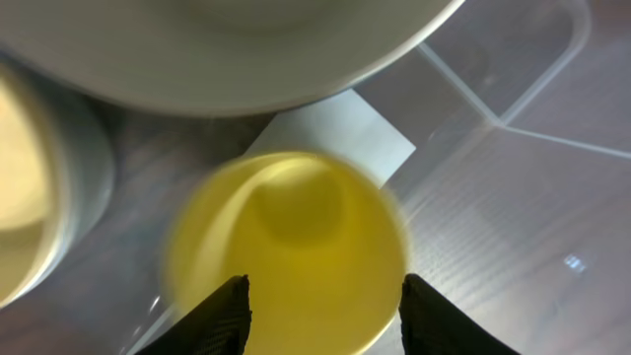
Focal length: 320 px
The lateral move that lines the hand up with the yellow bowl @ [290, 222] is 0.5 in to the left.
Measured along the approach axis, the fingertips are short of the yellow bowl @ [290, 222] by 2.8 in.
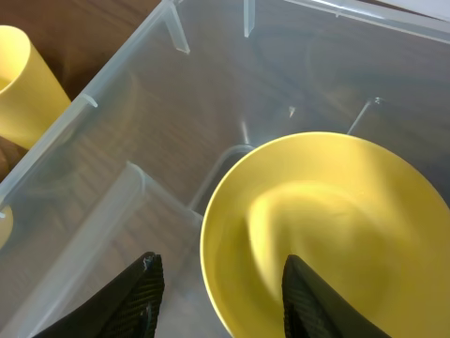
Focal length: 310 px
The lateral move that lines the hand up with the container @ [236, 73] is 0.4 in to the right.
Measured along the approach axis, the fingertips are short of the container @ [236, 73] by 4.0 in.
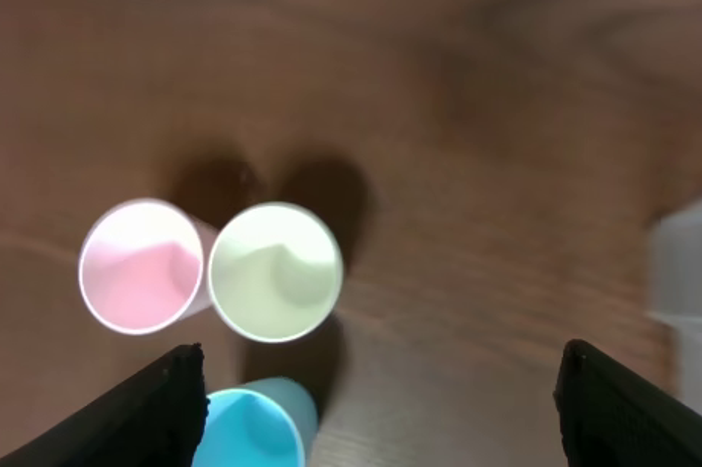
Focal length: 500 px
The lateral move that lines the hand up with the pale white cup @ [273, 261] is 2.5 in to the left.
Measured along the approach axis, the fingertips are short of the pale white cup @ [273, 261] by 7.9 in.
